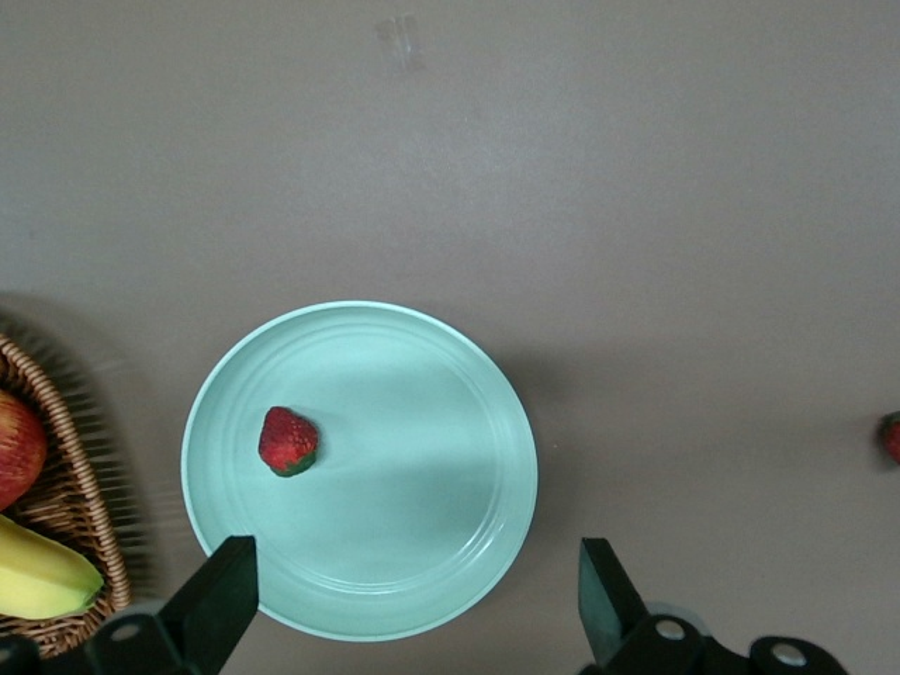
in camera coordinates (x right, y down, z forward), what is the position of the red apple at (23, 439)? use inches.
[-8.9, 2.0, 11.1]
